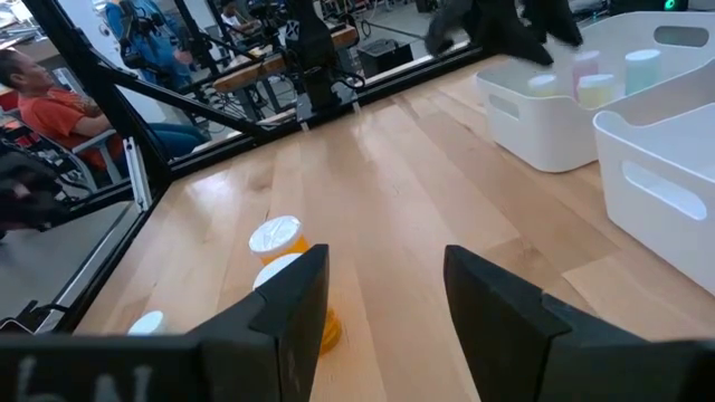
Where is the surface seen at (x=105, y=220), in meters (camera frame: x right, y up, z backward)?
(-0.463, -0.037, -0.665)

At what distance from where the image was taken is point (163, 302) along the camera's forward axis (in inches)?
14.45

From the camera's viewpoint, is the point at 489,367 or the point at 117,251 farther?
the point at 117,251

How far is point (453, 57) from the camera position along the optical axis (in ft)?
2.18

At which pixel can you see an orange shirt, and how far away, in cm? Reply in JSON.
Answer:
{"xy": [50, 106], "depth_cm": 179.0}

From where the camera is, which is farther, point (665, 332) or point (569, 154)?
point (569, 154)

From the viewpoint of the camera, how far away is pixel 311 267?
0.09 m

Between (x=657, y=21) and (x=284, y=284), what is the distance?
0.48 metres

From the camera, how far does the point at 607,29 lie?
1.298 feet

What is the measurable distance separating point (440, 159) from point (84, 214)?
0.67 m

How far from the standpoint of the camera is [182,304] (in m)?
0.35

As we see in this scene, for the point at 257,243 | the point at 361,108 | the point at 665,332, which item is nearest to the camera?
the point at 665,332

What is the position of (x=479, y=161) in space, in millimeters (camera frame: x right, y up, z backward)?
(129, 41, -382)

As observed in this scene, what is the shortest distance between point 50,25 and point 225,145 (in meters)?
0.30

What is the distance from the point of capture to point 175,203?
0.57 m

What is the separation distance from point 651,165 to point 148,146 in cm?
69.9

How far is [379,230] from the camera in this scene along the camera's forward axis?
0.34 meters

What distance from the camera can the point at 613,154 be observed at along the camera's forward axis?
22.8cm
